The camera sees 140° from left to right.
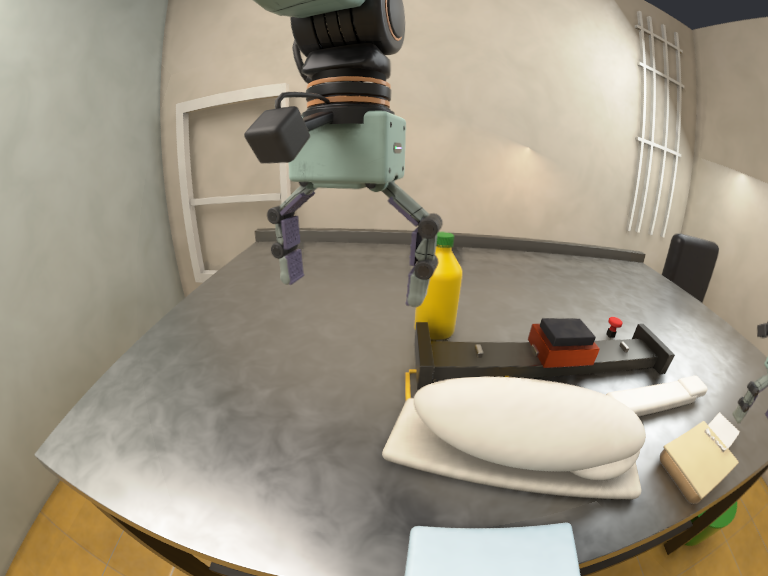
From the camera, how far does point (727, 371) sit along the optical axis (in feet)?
1.508

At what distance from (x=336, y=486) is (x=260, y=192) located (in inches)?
70.61

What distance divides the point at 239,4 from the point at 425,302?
2.113 meters

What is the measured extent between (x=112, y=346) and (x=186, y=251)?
0.879 meters

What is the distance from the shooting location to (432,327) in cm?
63.9

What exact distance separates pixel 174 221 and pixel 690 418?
8.748ft

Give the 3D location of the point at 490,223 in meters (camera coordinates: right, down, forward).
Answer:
(0.641, -0.388, 1.796)

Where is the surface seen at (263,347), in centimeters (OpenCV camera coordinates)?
(-25.0, 12.3, 61.3)

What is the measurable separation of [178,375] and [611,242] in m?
2.413

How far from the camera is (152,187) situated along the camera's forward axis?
1620mm

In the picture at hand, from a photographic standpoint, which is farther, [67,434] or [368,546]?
[67,434]

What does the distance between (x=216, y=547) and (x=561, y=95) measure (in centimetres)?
224.7

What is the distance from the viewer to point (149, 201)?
1613 millimetres

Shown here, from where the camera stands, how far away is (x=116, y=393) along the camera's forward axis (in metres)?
0.428

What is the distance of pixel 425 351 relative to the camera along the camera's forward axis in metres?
0.531

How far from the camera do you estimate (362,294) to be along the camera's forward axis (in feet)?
2.782

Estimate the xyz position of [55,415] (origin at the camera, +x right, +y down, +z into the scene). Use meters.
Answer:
(-1.607, 0.624, 0.837)

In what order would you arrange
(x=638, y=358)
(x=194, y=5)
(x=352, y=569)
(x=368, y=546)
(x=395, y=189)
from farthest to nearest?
(x=194, y=5) → (x=638, y=358) → (x=368, y=546) → (x=352, y=569) → (x=395, y=189)

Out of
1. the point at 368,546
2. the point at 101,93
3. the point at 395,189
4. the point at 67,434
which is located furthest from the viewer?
the point at 101,93

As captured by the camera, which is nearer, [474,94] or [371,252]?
[371,252]

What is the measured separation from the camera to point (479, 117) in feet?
5.034

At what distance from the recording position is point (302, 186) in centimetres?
22.3
